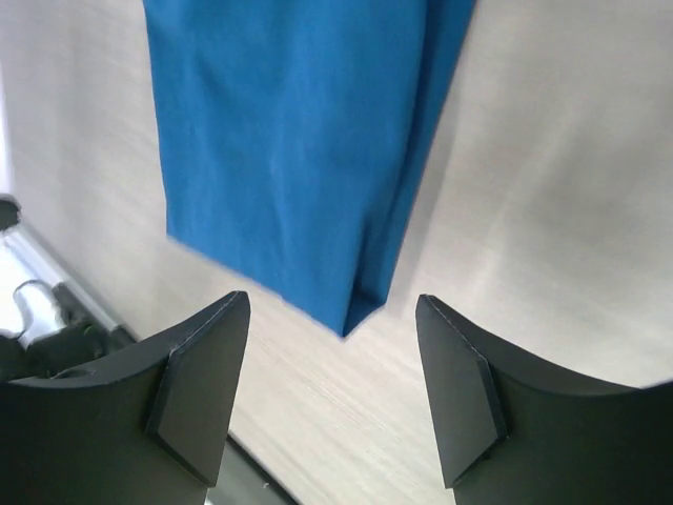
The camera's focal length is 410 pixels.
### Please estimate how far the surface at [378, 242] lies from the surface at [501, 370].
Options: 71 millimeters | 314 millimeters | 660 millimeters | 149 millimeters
149 millimeters

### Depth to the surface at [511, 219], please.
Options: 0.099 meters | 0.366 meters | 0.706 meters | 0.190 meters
0.190 meters

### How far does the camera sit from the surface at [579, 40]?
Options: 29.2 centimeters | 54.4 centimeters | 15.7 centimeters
15.7 centimeters

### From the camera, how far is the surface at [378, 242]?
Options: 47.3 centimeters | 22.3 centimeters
22.3 centimeters

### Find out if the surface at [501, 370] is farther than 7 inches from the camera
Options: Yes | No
No

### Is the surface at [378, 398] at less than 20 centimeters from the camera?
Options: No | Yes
No

